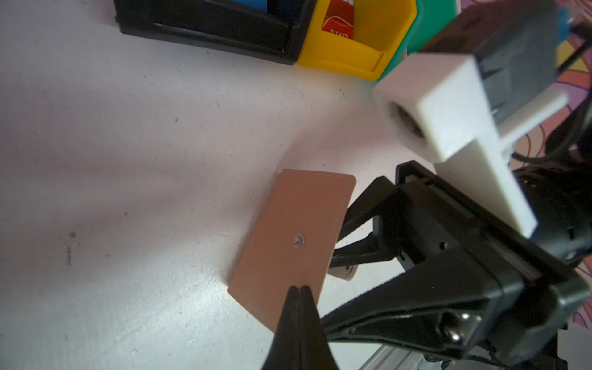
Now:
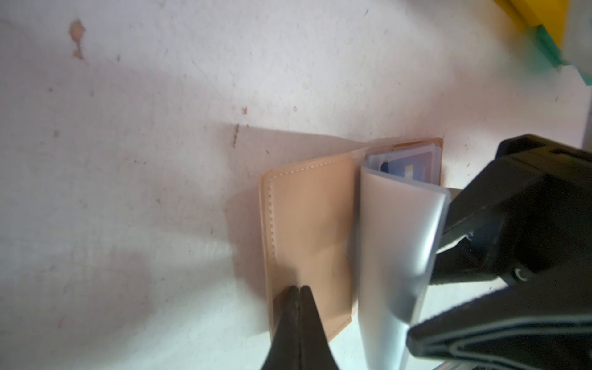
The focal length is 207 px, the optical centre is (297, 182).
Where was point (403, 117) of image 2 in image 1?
[242, 177]
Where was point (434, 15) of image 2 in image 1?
[244, 98]
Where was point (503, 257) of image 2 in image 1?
moved
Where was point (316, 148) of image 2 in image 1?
[159, 232]
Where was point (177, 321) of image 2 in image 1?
out of view
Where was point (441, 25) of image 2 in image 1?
[254, 101]
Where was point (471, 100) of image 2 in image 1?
[311, 137]
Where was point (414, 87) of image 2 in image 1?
[245, 152]
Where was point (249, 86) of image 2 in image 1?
[74, 214]
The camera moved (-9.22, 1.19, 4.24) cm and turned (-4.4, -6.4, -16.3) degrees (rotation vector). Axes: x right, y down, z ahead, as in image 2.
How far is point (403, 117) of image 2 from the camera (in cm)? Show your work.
In image 1: (242, 177)
Lens distortion: small
With the camera's turn undone = (242, 177) rotated by (4.4, 6.4, 16.3) degrees = (271, 150)
Parallax in x = 271 - 403 = -132 px
Pixels from centre = 271 - 297 = -26 px
Depth = (focal length * move right - pixels from centre * move ahead) / parallax = (207 * (-9.22) - (-26) * 4.24) / (-132) = (-1908.54 - (-110.24)) / (-132) = -1798.3 / (-132) = 13.6 cm
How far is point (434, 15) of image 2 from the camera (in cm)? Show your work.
In image 1: (244, 98)
Lens distortion: small, but non-square pixels can throw off triangulation
Depth: about 13.4 cm
